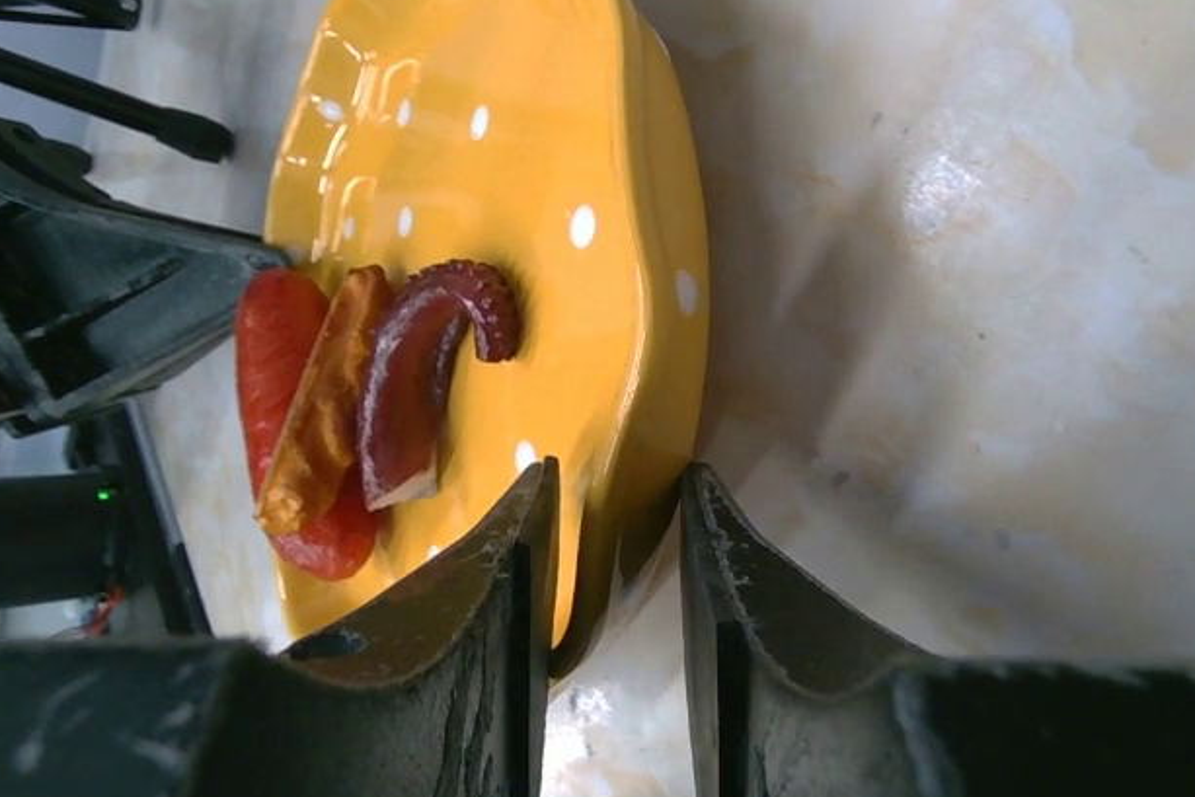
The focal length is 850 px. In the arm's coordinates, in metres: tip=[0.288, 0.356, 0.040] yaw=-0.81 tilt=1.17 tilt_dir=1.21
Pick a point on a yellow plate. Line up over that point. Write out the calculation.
Yellow plate: pixel (486, 133)
Spot straight below the gripper: (706, 478)
Offset right in the image ~ -0.046 m
Offset up in the image ~ 0.077 m
Image right, in the arm's axes = (cos(yaw), sin(yaw)) = (cos(-0.81), sin(-0.81)) = (0.689, -0.724)
Image up, in the arm's axes = (-sin(yaw), cos(yaw)) = (0.724, 0.689)
Move = offset right * image right + offset up * image up = -0.046 * (0.689, -0.724) + 0.077 * (0.724, 0.689) = (0.024, 0.086) m
Target = tip + move = (0.288, 0.356) + (0.024, 0.086) = (0.312, 0.442) m
Distance to move = sqrt(0.024**2 + 0.086**2) = 0.089 m
Lined up to begin with (within 0.02 m)? 0.089 >= 0.02, so no
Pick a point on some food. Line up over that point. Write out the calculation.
Food: pixel (453, 299)
Spot straight below the gripper: (706, 478)
Offset right in the image ~ -0.043 m
Offset up in the image ~ 0.037 m
Image right, in the arm's axes = (cos(yaw), sin(yaw)) = (cos(-0.81), sin(-0.81)) = (0.689, -0.724)
Image up, in the arm's axes = (-sin(yaw), cos(yaw)) = (0.724, 0.689)
Move = offset right * image right + offset up * image up = -0.043 * (0.689, -0.724) + 0.037 * (0.724, 0.689) = (-0.003, 0.057) m
Target = tip + move = (0.288, 0.356) + (-0.003, 0.057) = (0.285, 0.413) m
Distance to move = sqrt((-0.003)**2 + 0.057**2) = 0.057 m
Lined up to begin with (within 0.02 m)? 0.057 >= 0.02, so no
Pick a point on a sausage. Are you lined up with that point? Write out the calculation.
Sausage: pixel (326, 548)
Spot straight below the gripper: (706, 478)
Offset right in the image ~ -0.094 m
Offset up in the image ~ -0.019 m
Image right, in the arm's axes = (cos(yaw), sin(yaw)) = (cos(-0.81), sin(-0.81)) = (0.689, -0.724)
Image up, in the arm's axes = (-sin(yaw), cos(yaw)) = (0.724, 0.689)
Move = offset right * image right + offset up * image up = -0.094 * (0.689, -0.724) + (-0.019) * (0.724, 0.689) = (-0.079, 0.055) m
Target = tip + move = (0.288, 0.356) + (-0.079, 0.055) = (0.209, 0.411) m
Distance to move = sqrt((-0.079)**2 + 0.055**2) = 0.096 m
Lined up (within 0.02 m)? 0.096 >= 0.02, so no
